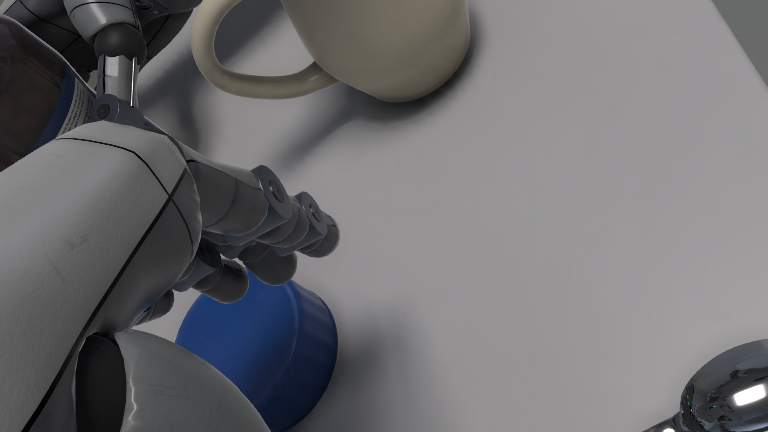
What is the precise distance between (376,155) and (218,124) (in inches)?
4.41

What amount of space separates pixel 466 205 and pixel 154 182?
0.181m

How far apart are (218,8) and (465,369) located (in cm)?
16.3

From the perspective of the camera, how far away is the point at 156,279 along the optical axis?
0.116m

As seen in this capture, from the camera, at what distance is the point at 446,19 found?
290 millimetres

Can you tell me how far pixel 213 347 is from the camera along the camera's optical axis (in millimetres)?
285

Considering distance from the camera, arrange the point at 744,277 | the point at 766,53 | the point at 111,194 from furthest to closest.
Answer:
the point at 766,53 > the point at 744,277 > the point at 111,194

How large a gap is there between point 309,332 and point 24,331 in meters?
0.192

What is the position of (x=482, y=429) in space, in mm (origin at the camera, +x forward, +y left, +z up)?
(244, -33, -72)

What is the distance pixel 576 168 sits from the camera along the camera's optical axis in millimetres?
271

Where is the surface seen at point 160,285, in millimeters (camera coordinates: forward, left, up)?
(119, 37, -12)

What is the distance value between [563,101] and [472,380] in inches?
4.59

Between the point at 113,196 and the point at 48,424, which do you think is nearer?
the point at 48,424

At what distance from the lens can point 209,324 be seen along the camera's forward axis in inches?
11.47

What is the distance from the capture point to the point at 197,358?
10.5 cm

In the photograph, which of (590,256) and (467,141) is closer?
(590,256)

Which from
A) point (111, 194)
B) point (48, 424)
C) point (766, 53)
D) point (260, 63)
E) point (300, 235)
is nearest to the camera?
point (48, 424)

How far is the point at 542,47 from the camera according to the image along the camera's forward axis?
305 millimetres

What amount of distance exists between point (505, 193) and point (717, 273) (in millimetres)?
83

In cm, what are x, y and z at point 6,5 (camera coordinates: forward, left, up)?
(35.5, 18.6, 10.4)

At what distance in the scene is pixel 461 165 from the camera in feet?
0.978

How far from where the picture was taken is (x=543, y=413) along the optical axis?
23.6cm

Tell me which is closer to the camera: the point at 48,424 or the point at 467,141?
the point at 48,424
